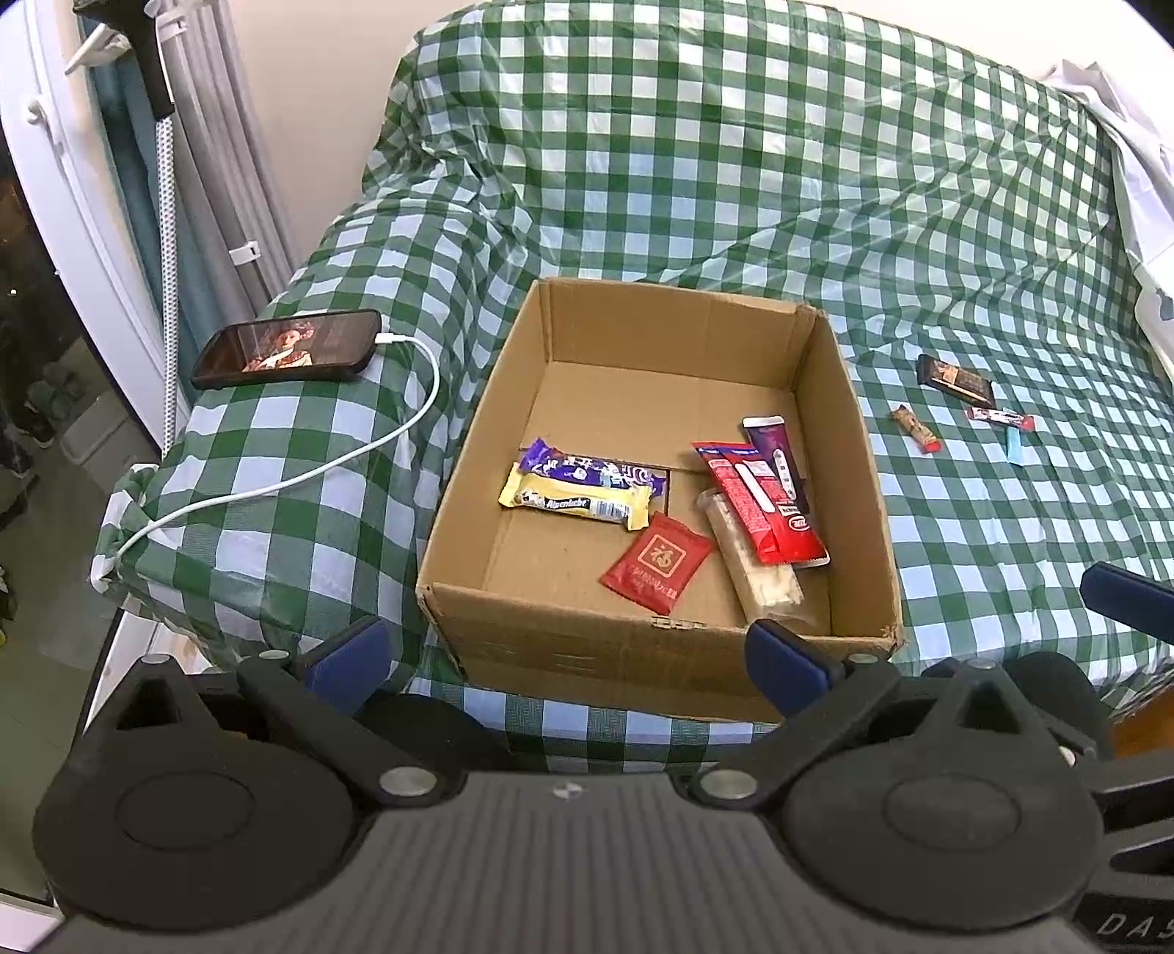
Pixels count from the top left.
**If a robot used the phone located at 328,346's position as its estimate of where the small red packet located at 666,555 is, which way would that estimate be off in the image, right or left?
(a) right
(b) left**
b

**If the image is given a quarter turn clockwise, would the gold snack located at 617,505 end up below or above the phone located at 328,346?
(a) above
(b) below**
b

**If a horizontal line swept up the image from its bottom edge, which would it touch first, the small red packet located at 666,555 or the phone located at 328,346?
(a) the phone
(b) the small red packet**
b

